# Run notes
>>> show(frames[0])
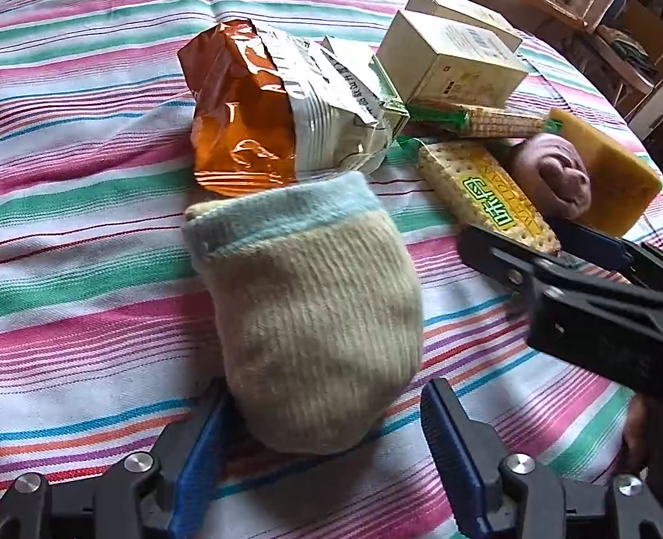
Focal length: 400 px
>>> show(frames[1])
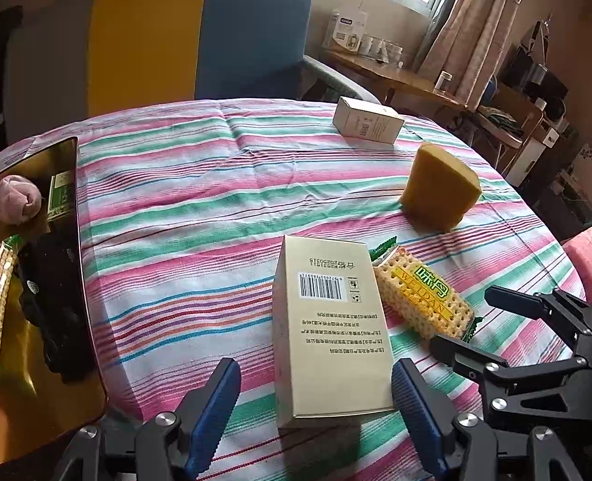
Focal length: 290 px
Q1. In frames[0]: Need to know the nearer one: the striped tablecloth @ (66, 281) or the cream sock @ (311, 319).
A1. The cream sock.

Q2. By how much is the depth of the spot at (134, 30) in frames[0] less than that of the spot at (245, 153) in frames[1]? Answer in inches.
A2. 4.4 inches.

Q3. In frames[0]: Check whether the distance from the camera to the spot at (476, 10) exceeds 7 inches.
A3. Yes.

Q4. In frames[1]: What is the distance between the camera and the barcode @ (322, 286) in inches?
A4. ~5.5 inches.

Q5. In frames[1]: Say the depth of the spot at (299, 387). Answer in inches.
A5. ~4.1 inches.

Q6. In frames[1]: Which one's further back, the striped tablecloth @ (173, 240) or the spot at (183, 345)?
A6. The striped tablecloth @ (173, 240).

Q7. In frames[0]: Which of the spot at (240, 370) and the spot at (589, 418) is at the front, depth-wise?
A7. The spot at (240, 370).

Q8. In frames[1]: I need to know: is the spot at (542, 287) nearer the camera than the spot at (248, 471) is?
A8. No.

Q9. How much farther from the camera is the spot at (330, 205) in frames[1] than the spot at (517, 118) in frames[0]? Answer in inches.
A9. 2.9 inches.

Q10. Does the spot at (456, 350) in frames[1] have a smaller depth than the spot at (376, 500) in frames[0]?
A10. No.

